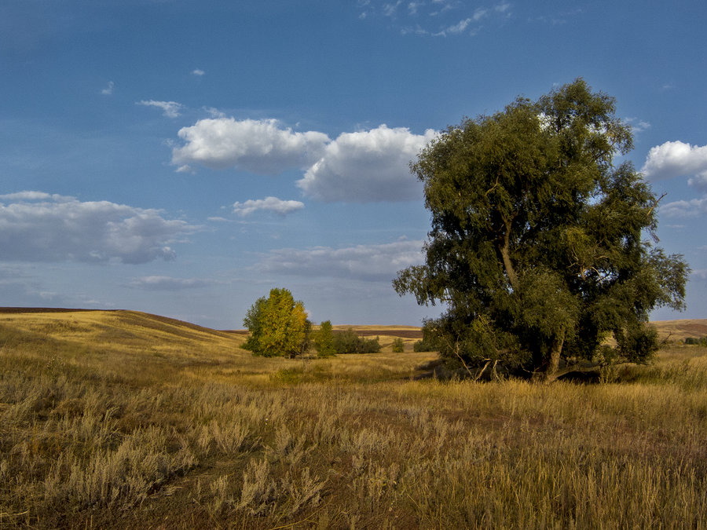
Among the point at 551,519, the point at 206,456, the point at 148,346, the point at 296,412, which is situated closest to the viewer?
the point at 551,519

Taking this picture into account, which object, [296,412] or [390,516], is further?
[296,412]

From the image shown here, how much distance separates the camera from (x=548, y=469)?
16.7 ft

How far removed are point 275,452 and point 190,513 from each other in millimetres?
2161

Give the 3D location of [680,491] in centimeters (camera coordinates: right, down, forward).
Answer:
(312, 216, 435)

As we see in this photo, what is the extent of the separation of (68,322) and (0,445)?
57.3m

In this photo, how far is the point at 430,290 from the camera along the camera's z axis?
1912 centimetres

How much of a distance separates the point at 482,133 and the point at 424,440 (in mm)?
13094

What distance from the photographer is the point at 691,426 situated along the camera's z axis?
8.52m

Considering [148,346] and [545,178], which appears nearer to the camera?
[545,178]

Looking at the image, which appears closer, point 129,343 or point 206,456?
point 206,456

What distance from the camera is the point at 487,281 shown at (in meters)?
17.8

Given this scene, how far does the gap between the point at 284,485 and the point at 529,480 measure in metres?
2.55

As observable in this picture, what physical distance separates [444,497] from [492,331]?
44.9 ft

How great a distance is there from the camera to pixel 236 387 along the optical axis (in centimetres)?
1573

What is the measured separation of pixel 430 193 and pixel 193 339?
59.2 m

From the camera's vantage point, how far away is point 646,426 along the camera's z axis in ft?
29.8

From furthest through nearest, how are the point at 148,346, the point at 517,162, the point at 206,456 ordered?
the point at 148,346 → the point at 517,162 → the point at 206,456

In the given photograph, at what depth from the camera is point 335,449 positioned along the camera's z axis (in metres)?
6.83

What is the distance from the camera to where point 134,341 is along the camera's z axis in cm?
4868

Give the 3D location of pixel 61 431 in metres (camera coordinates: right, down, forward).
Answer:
(-4.16, 2.38, 6.49)

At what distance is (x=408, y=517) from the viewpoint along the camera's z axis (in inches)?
169

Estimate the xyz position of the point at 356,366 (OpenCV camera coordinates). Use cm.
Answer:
(24, 845, 3797)
